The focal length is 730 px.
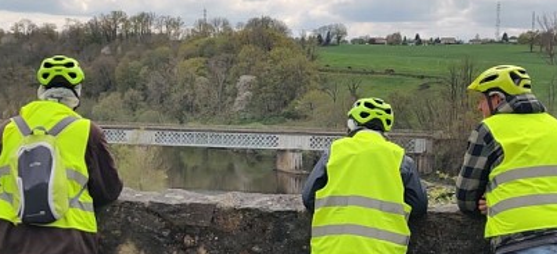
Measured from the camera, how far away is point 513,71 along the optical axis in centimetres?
328

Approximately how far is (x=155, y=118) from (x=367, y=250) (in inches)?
2615

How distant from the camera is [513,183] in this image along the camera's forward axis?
3.06m

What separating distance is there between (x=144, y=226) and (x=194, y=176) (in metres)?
56.6

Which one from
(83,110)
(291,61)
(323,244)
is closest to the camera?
(323,244)

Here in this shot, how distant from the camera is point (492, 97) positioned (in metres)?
3.33

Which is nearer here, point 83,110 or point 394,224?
point 394,224

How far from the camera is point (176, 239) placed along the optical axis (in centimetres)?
380

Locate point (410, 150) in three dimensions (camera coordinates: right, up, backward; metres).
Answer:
(8.76, -1.56, -47.65)

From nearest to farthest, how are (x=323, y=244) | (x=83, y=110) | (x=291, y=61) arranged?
(x=323, y=244) < (x=83, y=110) < (x=291, y=61)

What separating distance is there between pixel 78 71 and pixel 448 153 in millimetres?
43169

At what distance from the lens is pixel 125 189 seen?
4.09 metres

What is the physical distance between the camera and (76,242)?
3.27 m

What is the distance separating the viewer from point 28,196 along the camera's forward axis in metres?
3.20

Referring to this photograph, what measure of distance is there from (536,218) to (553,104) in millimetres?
58239

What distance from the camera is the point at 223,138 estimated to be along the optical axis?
6373cm

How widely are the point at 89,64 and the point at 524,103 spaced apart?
72.4 m

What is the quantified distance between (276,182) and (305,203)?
56.3 metres

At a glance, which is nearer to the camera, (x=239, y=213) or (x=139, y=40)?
(x=239, y=213)

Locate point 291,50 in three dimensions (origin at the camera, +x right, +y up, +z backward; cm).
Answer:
(147, 824, -7929)

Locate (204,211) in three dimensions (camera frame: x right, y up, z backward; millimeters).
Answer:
(-384, -441, -3773)

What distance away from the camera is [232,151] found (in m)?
68.6

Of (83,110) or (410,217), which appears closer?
(410,217)
